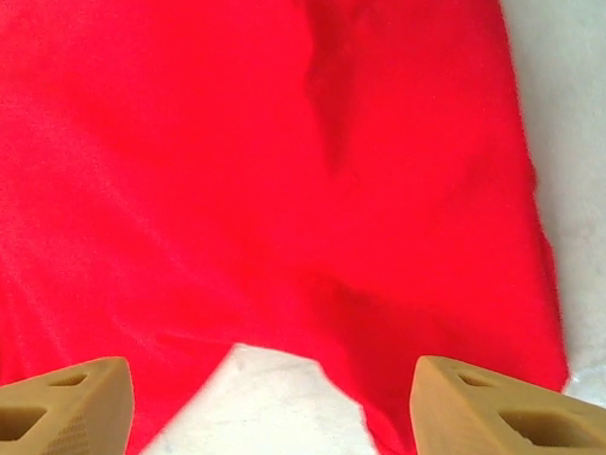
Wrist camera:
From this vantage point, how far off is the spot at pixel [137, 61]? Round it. Close to 28 cm.
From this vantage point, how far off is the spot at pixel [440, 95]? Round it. Close to 19 cm.
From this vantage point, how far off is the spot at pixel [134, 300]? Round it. Close to 29 cm.
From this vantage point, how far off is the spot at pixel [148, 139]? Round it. Close to 28 cm.
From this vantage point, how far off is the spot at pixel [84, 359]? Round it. Close to 32 cm.
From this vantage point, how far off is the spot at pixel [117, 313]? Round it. Close to 30 cm.
